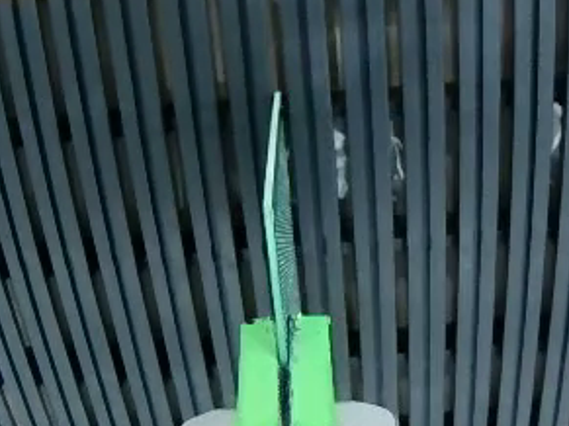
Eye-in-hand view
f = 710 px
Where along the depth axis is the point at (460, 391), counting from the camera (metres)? 0.233 metres
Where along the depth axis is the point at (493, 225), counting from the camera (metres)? 0.205 metres
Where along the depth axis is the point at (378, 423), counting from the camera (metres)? 0.117 metres
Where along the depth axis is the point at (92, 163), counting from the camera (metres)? 0.204 metres
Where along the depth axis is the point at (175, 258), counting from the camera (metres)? 0.216 metres
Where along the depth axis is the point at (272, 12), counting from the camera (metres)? 0.185 metres
